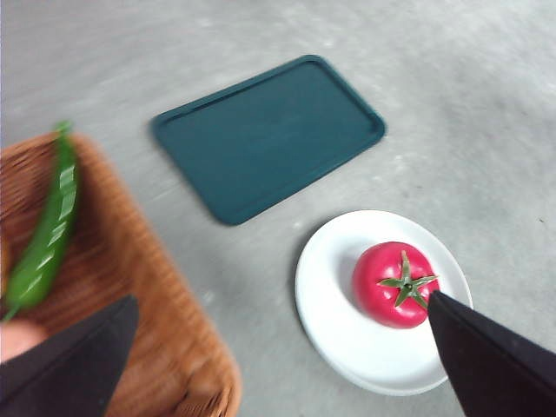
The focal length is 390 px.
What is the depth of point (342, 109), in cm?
53.0
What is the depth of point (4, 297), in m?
0.31
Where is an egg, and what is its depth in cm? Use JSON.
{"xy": [20, 334], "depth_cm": 29.5}
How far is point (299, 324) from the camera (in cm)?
38.8
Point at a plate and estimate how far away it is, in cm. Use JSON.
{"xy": [388, 360], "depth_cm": 38.6}
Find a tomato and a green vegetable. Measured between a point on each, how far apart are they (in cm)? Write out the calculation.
Tomato: at (394, 281), depth ≈ 36.3 cm
Green vegetable: at (33, 274), depth ≈ 32.3 cm
Gap in the image plane ≈ 30.6 cm
Depth gap = 36.3 − 32.3 = 4.0 cm
Straight-line distance = √(gap in the image plane² + depth gap²) = √(30.6² + 4.0²) = 30.9 cm
